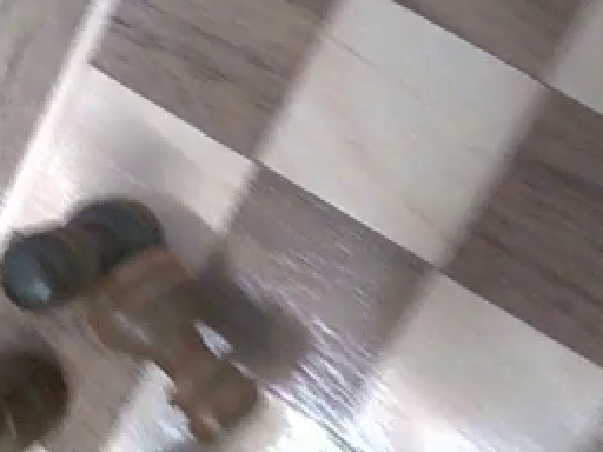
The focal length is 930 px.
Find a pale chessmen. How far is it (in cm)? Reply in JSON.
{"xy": [144, 307], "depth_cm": 12.7}
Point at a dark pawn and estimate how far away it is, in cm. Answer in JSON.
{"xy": [55, 264], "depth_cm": 11.8}
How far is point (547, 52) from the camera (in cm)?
12.5
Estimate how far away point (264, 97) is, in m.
0.14
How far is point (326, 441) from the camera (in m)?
0.14
